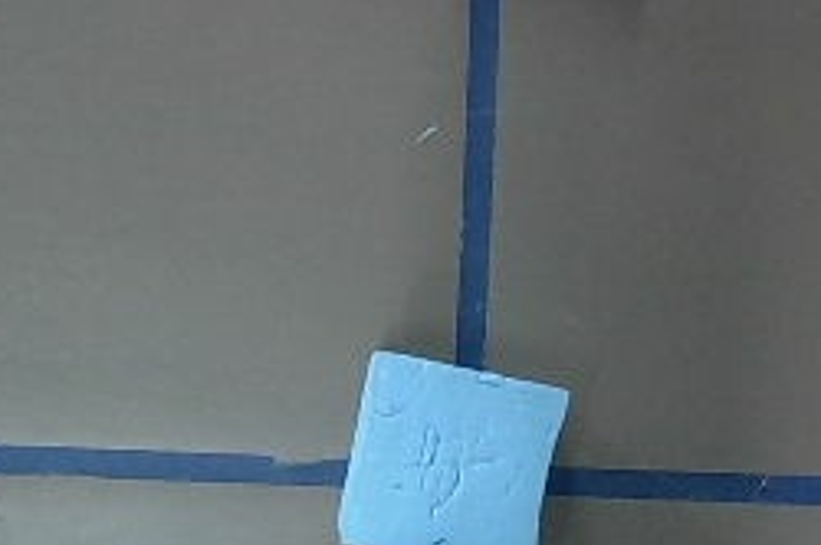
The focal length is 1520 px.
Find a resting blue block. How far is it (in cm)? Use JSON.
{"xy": [458, 444], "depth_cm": 46.0}
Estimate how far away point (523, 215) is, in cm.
50.8
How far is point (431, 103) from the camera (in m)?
0.506
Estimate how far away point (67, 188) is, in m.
0.511
